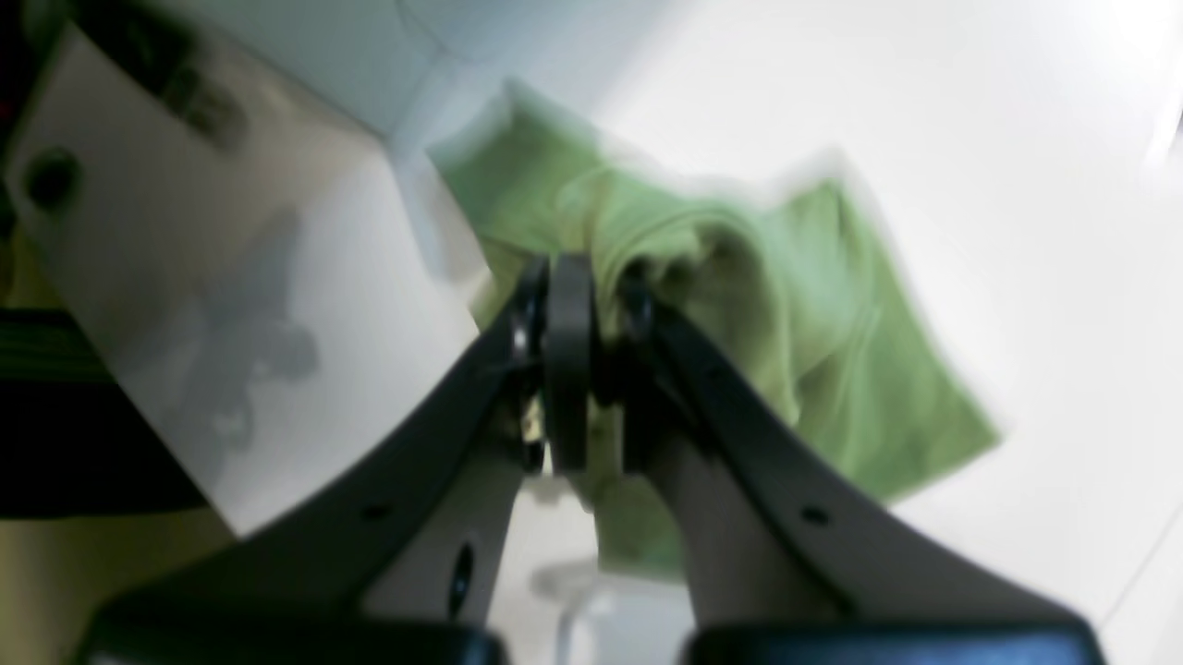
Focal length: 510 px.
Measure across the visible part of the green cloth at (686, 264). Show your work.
Real size ≈ 43.4 cm
Edges: (430, 153), (958, 383)
Apparent size = √((958 - 430)² + (383 - 153)²) = 576 px
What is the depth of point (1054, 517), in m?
0.275
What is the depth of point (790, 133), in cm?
35.3
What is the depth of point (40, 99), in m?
0.707
